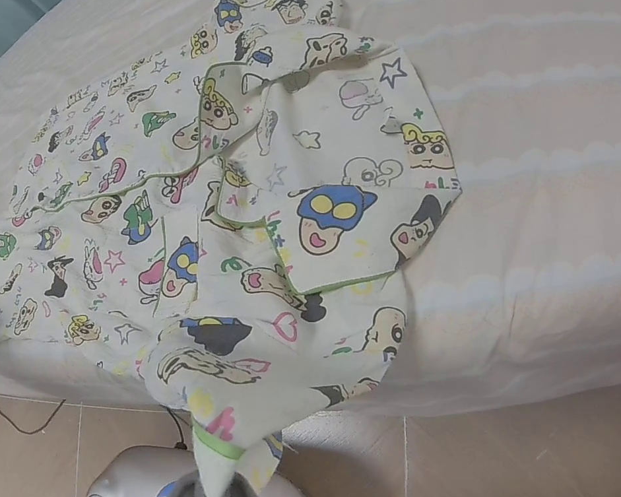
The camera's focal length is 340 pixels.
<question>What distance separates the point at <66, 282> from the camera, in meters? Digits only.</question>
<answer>0.298</answer>
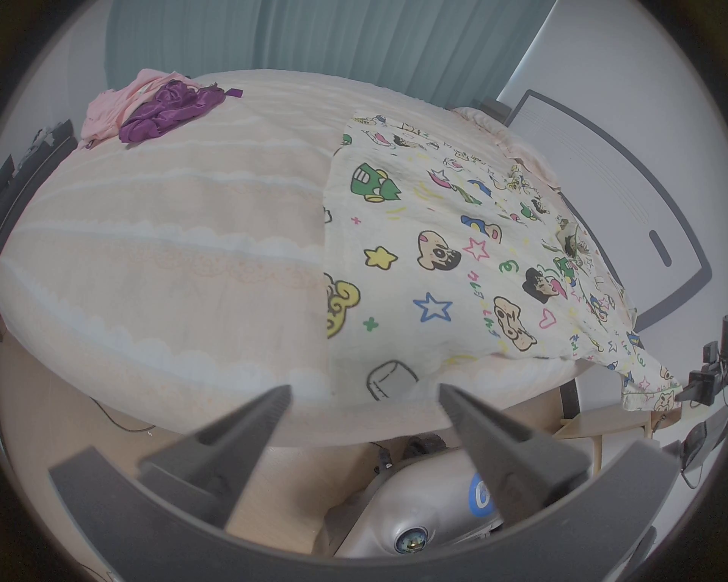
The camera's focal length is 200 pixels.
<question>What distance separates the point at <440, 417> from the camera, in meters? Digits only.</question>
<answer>0.111</answer>
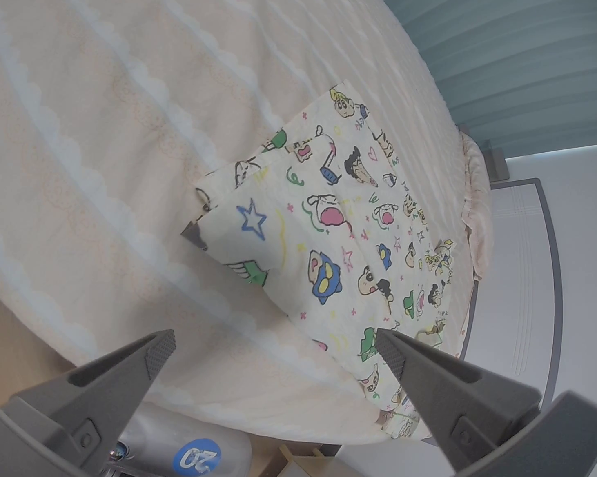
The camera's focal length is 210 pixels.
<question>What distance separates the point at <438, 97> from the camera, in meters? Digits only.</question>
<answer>0.799</answer>
